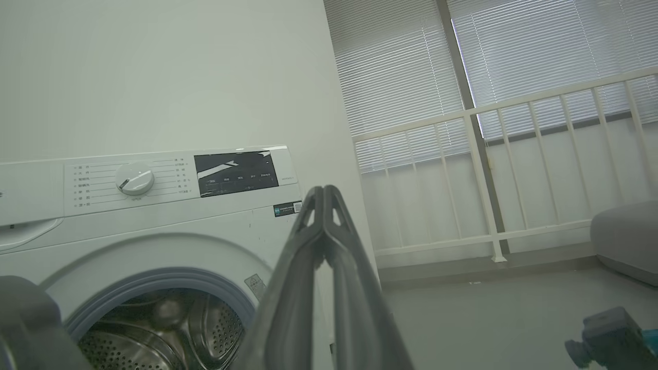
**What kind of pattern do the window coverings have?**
Thin horizontal slats

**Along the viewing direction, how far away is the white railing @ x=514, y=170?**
About 1.45 m.

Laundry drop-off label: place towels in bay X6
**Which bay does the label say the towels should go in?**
The towels should go in bay X6.

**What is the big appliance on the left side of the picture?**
A front-loading washing machine

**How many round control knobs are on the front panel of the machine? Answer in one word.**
One

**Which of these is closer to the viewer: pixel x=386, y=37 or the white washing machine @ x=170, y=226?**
The white washing machine @ x=170, y=226.

